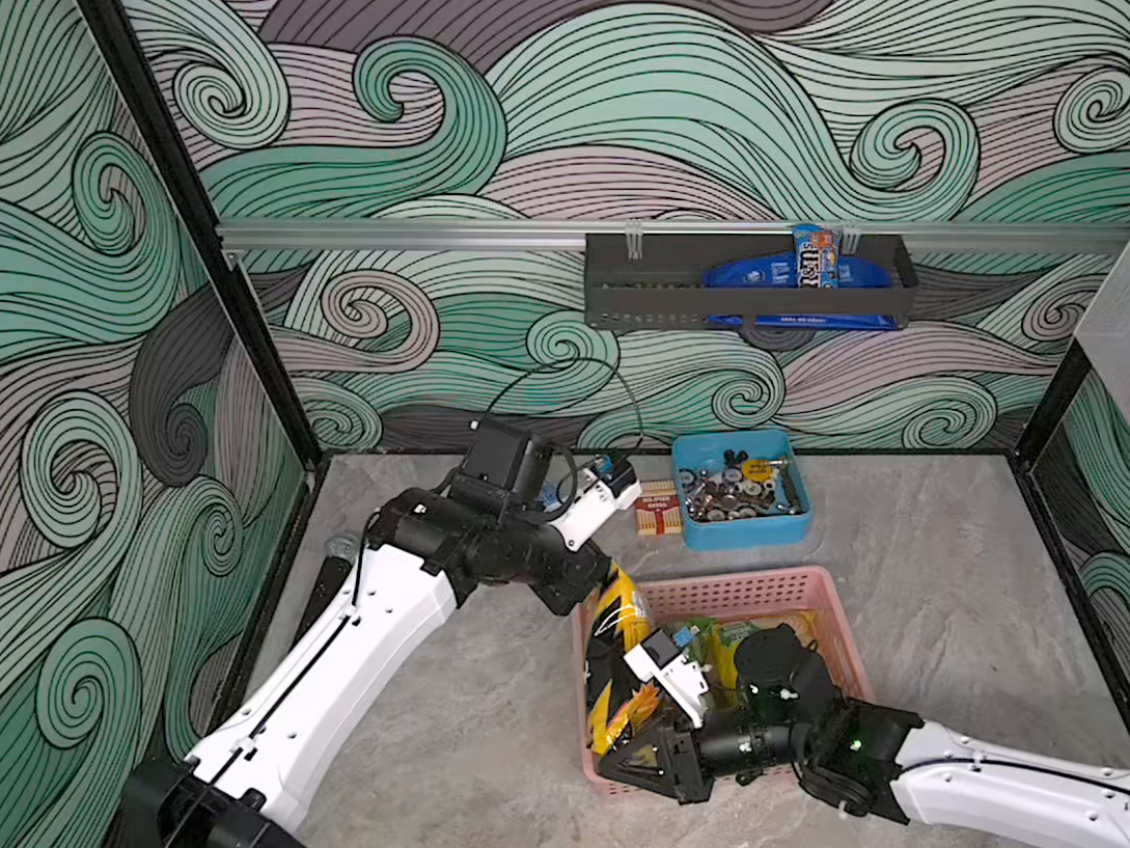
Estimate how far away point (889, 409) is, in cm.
122.4
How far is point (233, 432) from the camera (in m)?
1.06
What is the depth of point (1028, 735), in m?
0.93
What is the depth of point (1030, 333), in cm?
110.7
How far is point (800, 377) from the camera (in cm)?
117.5
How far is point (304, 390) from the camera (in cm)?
118.4
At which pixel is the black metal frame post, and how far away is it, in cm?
(254, 312), 106.2 cm
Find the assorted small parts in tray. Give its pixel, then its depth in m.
(743, 489), 1.174 m
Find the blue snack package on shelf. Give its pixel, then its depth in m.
(816, 262), 0.915 m
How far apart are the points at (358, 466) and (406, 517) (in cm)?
74.9
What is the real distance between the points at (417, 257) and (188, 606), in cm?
53.9
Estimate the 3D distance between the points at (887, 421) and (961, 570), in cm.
28.1
